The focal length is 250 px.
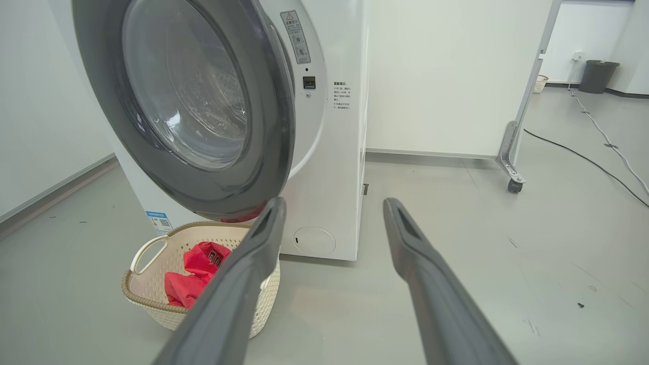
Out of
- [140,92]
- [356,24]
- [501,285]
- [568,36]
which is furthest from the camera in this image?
[568,36]

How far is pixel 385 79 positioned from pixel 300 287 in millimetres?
770

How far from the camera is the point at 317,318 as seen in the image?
527 millimetres

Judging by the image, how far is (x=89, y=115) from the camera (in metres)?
1.07

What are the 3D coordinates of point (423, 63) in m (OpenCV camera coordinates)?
(0.352, -0.419, 0.873)

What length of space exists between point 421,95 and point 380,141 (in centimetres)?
23.8

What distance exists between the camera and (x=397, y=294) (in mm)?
569

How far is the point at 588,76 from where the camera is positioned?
2197mm

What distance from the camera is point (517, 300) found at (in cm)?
54.4

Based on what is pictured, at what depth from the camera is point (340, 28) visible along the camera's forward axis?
0.36m

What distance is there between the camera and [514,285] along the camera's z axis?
57.8 cm

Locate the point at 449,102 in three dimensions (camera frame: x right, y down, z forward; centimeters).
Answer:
(47.1, -29.8, 92.9)

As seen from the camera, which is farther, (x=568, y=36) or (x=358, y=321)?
(x=568, y=36)

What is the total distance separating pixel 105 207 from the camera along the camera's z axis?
92.0 cm

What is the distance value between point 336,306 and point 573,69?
3.38 meters

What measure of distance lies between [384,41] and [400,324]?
0.86 metres

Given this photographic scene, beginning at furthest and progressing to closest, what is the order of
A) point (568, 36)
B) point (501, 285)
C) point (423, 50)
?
1. point (568, 36)
2. point (423, 50)
3. point (501, 285)

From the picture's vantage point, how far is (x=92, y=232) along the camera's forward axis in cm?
79.7

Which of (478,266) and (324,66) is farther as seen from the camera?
(478,266)

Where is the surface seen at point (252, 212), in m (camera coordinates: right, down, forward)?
(-0.122, 0.052, 0.432)

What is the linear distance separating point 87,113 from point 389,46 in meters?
1.29

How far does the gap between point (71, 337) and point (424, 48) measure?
4.042 feet

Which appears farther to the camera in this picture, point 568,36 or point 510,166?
point 568,36
